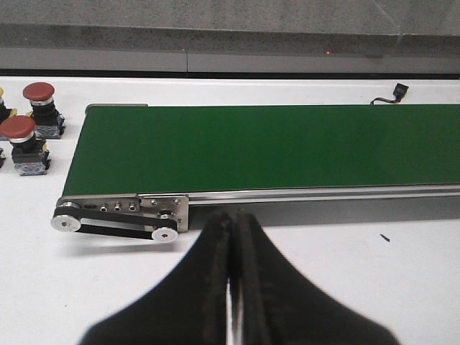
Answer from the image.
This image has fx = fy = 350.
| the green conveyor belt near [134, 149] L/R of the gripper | Left. |
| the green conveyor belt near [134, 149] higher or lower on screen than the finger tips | Higher. |
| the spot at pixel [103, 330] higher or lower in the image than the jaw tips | Lower. |
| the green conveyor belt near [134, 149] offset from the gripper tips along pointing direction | 30 cm. |
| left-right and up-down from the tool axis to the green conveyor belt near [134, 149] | Left by 11 cm / down by 7 cm. |
